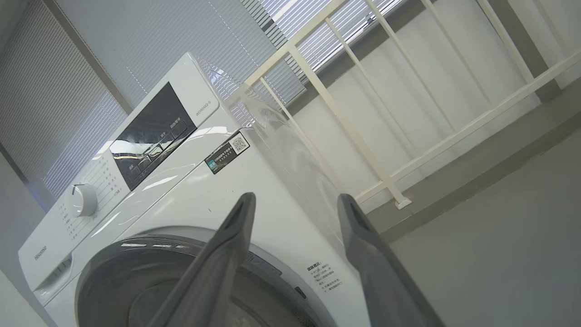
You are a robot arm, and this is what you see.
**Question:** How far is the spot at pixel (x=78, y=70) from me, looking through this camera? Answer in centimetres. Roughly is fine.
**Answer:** about 108 cm

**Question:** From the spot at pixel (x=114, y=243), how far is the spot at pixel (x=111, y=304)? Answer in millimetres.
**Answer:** about 127 mm

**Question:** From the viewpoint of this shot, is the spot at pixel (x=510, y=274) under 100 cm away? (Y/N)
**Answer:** Y

